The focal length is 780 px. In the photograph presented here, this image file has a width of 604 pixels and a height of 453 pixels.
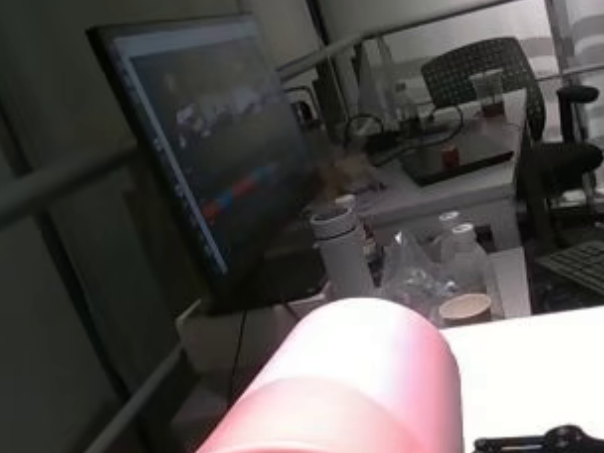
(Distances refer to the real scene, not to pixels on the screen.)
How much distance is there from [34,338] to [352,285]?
53.3 centimetres

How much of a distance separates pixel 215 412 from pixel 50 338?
338mm

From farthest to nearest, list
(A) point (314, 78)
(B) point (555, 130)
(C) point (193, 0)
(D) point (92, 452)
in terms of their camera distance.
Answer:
(B) point (555, 130) > (A) point (314, 78) > (C) point (193, 0) > (D) point (92, 452)

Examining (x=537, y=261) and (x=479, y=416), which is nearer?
(x=479, y=416)

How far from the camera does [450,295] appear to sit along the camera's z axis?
45.75 inches

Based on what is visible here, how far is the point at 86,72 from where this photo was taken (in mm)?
1696

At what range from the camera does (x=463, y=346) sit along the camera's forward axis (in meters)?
0.752

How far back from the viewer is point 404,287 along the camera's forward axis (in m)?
1.187

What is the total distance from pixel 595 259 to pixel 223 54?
74.9 cm

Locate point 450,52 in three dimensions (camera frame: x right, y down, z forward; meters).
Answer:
(0.620, -0.725, 3.227)

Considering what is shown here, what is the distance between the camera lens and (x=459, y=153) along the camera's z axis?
1862 mm

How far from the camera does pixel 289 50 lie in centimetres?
321.3

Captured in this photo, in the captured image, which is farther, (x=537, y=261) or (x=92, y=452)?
(x=537, y=261)

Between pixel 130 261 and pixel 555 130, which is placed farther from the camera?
pixel 555 130

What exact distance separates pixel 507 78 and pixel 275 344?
2251mm

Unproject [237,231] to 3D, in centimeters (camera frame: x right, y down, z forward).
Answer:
(-9.0, 0.8, 116.2)

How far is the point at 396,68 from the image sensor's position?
3.707 m

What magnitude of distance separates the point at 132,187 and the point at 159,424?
0.457 m

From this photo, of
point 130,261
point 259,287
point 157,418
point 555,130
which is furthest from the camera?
point 555,130

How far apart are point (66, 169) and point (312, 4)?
2.783 metres

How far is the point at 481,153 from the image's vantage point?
1.797m

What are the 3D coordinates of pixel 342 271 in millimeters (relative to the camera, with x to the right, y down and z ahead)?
(65, 70, 1208)

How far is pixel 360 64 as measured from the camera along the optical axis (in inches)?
149.69
